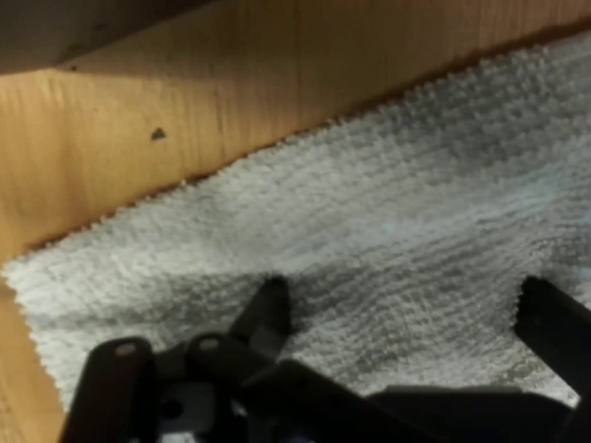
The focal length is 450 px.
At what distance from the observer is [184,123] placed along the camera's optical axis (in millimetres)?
143

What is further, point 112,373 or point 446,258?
point 446,258

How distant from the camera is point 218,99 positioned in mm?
140

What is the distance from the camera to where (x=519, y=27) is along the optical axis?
0.428 feet

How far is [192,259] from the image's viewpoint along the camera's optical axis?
14.9 cm

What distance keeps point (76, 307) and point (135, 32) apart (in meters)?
0.090

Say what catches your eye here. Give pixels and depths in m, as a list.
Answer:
- cloth (349, 203): 0.142 m

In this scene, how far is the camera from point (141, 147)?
147 mm

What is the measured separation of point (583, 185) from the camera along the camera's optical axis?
141mm

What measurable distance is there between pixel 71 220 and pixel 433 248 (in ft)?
0.398

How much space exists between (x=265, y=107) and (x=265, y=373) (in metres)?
0.082

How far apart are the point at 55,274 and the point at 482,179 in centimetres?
14.2

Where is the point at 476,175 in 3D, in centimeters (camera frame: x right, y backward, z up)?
(5.6, -13.8, 1.4)

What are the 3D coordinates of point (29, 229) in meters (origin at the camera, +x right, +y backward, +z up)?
(-0.091, -0.158, -0.003)

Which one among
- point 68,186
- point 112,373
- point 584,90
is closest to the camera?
point 112,373

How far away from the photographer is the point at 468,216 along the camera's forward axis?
141mm

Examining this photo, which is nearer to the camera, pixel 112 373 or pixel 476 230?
pixel 112 373

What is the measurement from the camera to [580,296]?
157mm
